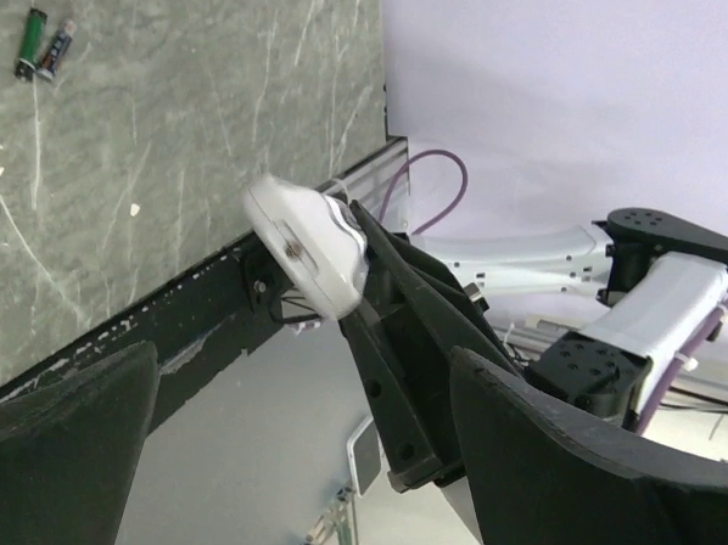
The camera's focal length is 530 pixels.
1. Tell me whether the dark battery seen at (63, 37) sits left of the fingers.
Yep
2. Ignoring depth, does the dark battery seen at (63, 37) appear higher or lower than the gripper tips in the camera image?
Higher
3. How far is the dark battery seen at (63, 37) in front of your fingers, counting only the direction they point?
260 millimeters
